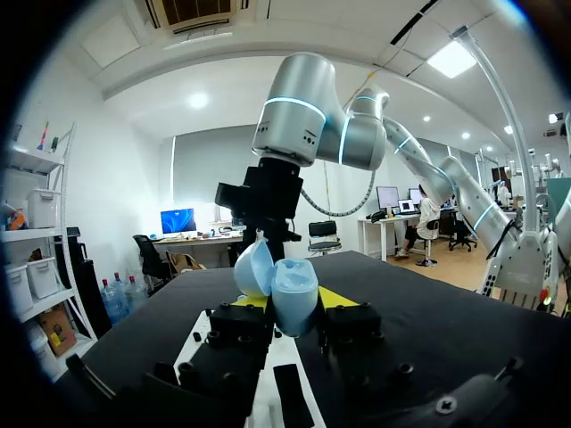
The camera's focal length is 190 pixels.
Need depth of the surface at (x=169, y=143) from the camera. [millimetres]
2518
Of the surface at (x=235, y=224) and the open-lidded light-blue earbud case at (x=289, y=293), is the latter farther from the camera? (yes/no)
no
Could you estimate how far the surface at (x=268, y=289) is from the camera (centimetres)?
10.9
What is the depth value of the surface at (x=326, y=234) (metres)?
2.073
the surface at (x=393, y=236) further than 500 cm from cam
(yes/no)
no
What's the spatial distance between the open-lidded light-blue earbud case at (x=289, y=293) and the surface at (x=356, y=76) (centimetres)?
234.3
